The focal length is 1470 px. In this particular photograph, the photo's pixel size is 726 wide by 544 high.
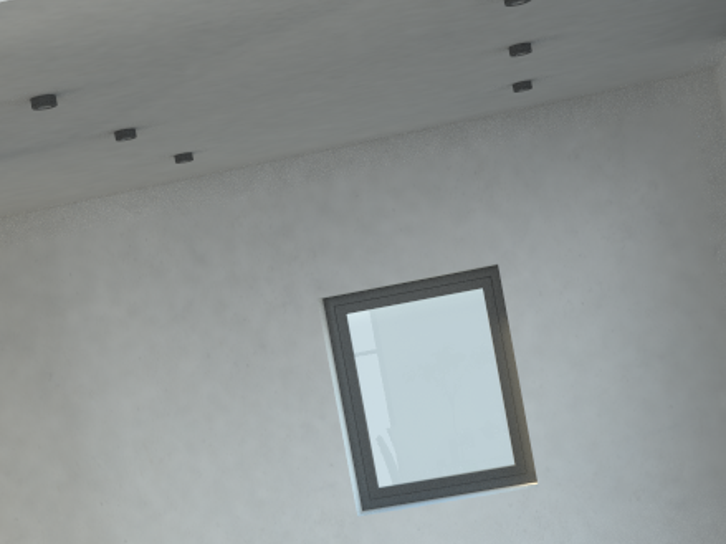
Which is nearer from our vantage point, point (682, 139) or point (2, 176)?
point (2, 176)

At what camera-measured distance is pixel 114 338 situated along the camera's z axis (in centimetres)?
736

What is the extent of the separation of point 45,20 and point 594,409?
13.5 feet

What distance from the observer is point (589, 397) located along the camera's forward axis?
23.2ft

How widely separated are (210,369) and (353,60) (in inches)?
106

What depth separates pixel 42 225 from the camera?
7.42 m

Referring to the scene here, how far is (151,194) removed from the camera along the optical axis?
736 centimetres

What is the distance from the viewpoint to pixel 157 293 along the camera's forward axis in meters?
7.34

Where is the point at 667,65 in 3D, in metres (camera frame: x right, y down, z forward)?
(1.33, -0.90, 6.59)

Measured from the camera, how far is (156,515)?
24.0 ft

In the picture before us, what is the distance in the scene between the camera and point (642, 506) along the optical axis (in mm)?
7050

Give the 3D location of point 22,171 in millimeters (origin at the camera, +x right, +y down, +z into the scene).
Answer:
(-1394, -410, 6003)

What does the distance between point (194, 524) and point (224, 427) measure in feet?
1.71

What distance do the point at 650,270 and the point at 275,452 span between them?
2.03 metres

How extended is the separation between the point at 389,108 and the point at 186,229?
1.54 metres

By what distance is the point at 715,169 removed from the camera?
7.04m

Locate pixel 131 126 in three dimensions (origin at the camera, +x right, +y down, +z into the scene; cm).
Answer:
(-85, -53, 544)

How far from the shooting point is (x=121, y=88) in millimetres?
4695

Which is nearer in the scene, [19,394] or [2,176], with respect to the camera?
[2,176]

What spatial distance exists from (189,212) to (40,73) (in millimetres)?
3101

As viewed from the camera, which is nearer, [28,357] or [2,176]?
[2,176]
